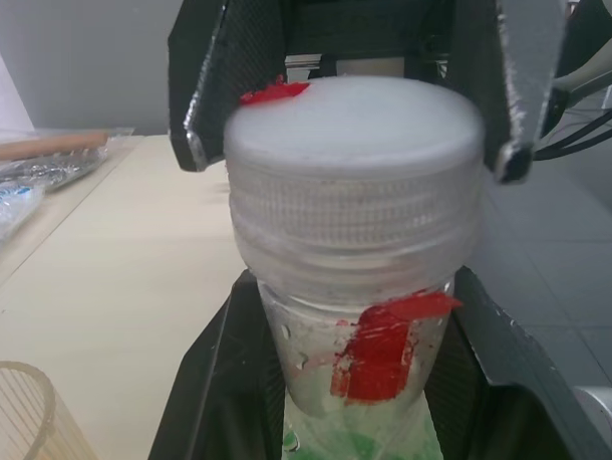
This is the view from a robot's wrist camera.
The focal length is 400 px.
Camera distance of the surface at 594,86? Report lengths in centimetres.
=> 24.7 cm
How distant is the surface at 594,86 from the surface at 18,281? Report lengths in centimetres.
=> 46.0 cm
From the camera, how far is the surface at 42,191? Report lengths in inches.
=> 16.4 in
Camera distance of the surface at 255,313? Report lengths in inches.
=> 2.5 in
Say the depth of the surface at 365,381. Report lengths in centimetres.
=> 6.0 cm
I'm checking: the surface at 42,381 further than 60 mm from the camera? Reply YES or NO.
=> YES
